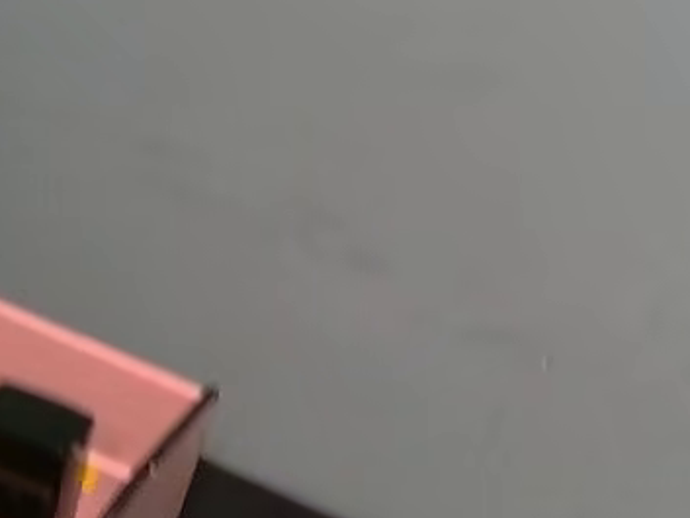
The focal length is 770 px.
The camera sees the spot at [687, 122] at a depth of 40.6 cm.
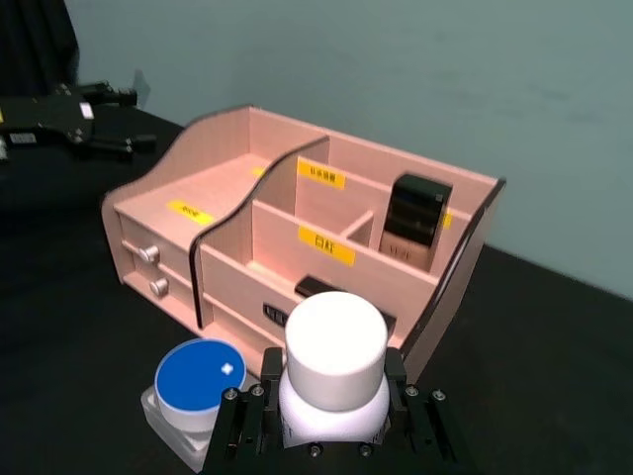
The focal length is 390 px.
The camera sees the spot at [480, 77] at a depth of 42.8 cm.
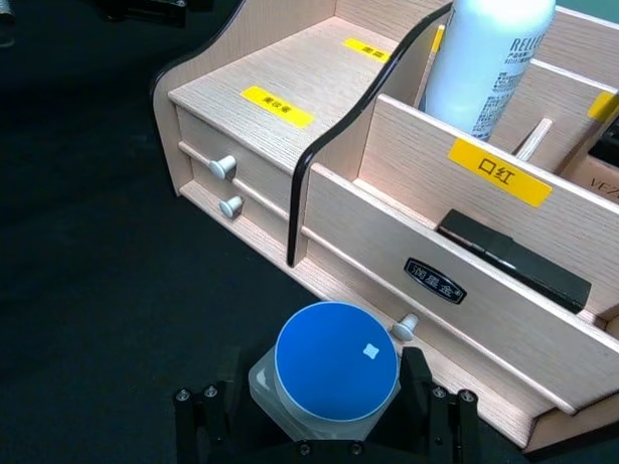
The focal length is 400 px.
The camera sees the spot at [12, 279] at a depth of 24.2 cm.
